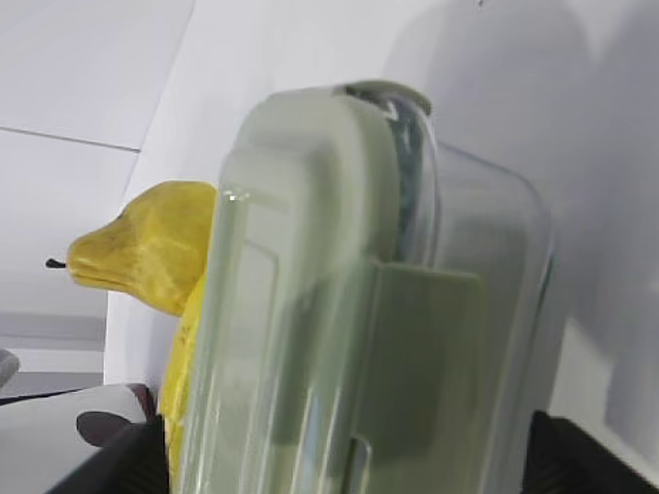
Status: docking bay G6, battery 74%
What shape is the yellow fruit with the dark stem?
It is pear-shaped, narrowing toward the end with the stem.

sideways and vertical correction to aim the gripper at the box at pixel <361, 399>?
right 4 mm and up 6 mm

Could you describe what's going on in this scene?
A pale green and clear plastic container sits close to the camera on a white surface, with dark gripper tips at the bottom edges of the view. A yellow pear-shaped fruit lies beside it, and another yellow object is partly hidden behind the container.

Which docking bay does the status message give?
The status message gives docking bay G6.

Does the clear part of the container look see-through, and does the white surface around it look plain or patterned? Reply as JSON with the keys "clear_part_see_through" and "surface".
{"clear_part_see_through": true, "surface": "plain"}

